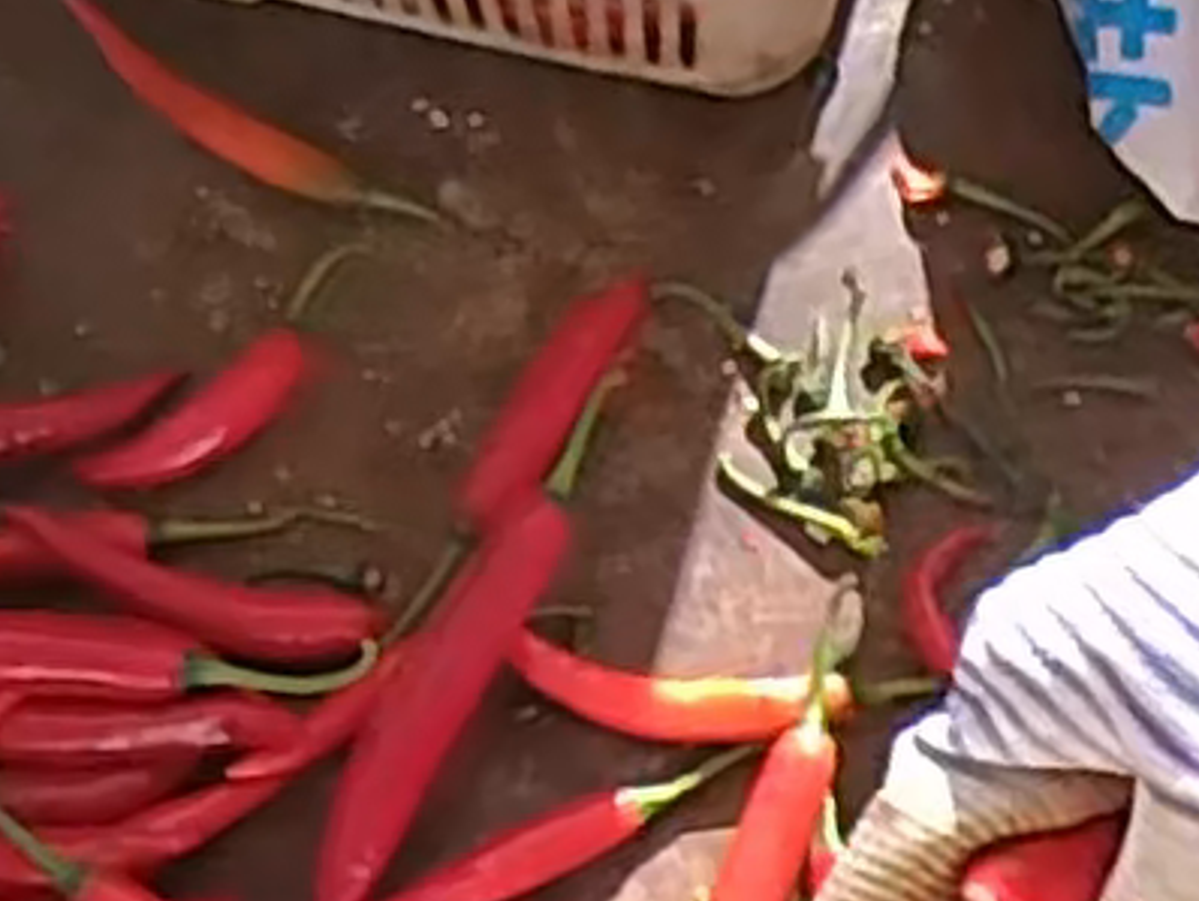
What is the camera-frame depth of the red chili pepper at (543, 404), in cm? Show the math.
Edges: (632, 278), (477, 531)
Physical span across the view ≈ 8.6 cm
Span in pixels = √((632 - 477)² + (531 - 278)²) = 297 px
Focal length ≈ 1980 px
Depth = focal length · physical span / span in pixels = 1980 · 8.6 / 297 = 57.3 cm
